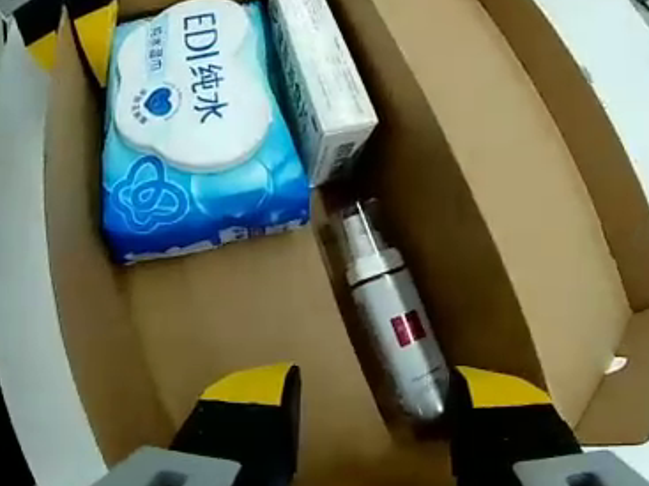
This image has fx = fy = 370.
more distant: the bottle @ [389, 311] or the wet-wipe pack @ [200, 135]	bottle
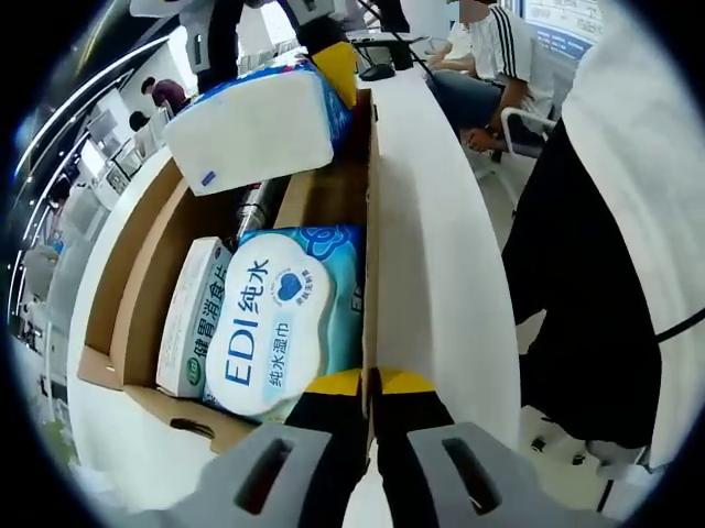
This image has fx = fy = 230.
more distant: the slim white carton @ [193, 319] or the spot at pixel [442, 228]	spot at pixel [442, 228]
